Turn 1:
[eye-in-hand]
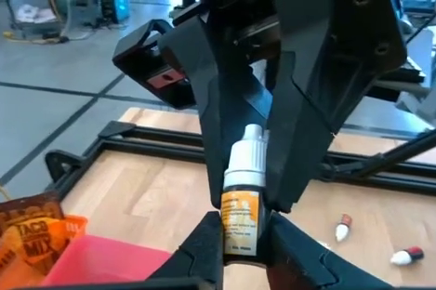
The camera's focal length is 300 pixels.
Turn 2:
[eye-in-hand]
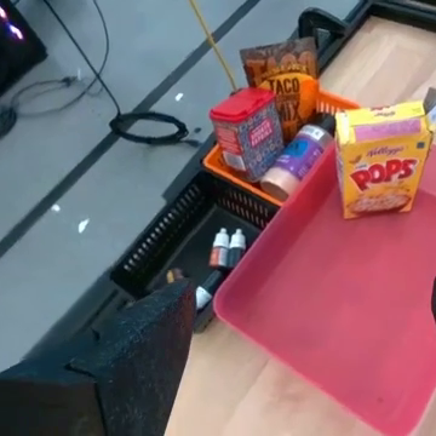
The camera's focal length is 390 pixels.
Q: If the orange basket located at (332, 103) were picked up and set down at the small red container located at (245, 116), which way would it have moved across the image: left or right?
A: left
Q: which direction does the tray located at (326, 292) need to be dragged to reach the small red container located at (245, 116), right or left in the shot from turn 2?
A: left
